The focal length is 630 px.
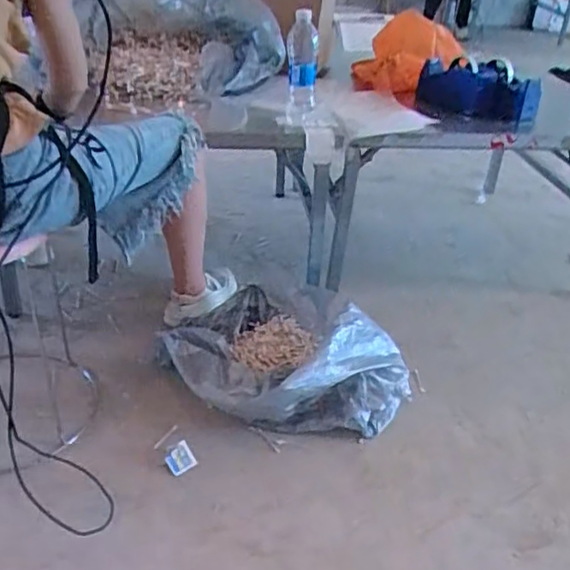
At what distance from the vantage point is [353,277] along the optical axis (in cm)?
165.8

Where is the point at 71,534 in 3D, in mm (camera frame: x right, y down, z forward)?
(-343, 400, 993)

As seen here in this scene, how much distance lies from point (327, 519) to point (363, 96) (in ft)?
3.377

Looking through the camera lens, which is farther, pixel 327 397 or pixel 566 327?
pixel 566 327

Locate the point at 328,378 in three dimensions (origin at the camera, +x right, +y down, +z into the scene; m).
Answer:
(0.081, 0.175, 1.174)

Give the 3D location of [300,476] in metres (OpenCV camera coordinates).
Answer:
(0.029, 0.352, 1.149)

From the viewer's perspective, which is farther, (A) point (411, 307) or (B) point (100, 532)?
(A) point (411, 307)

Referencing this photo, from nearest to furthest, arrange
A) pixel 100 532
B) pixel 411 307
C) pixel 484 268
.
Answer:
pixel 100 532
pixel 411 307
pixel 484 268

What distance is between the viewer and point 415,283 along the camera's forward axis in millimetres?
1709

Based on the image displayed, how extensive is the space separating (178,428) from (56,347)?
1.385 feet

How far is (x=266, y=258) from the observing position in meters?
1.868

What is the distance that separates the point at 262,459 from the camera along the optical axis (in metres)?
1.181

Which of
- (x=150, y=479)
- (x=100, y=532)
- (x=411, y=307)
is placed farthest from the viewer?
(x=411, y=307)

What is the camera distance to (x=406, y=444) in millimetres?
1221

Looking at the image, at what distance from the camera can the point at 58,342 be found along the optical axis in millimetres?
1458

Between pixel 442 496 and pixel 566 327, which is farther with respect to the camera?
pixel 566 327

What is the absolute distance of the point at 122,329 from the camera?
5.052ft

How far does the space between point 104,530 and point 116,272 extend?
2.698ft

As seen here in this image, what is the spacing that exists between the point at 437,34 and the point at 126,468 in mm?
1335

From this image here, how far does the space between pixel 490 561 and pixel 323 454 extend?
0.340m

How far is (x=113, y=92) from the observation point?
147.7 centimetres

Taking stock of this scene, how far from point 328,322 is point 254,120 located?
0.470 metres

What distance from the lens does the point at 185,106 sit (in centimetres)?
144.3
